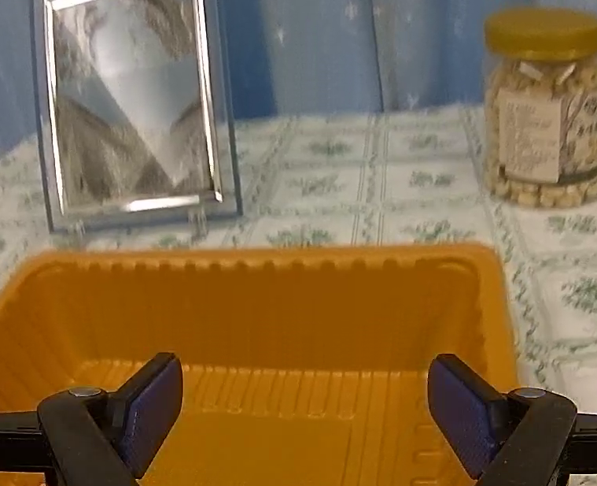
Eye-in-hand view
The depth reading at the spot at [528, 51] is 38 centimeters.
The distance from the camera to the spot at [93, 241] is 48 centimeters.
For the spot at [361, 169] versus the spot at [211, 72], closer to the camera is the spot at [211, 72].
